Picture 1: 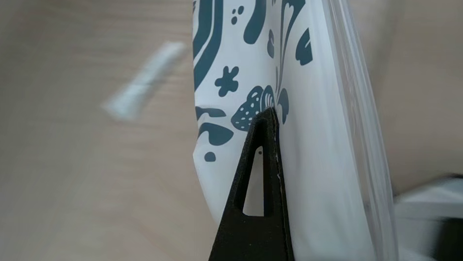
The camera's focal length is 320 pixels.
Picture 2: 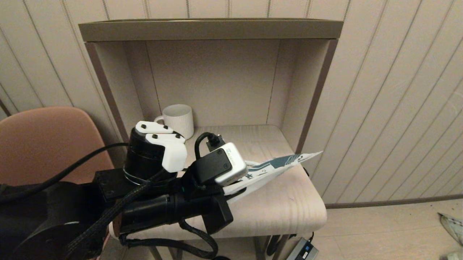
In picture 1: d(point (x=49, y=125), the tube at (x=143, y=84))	3.7in
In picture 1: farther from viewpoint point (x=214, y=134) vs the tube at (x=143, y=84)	the tube at (x=143, y=84)
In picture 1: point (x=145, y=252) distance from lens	8.0in
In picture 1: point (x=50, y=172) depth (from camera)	10.2in
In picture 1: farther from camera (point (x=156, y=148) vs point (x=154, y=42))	point (x=154, y=42)
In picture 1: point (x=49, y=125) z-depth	11.1in
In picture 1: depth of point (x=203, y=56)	7.3in
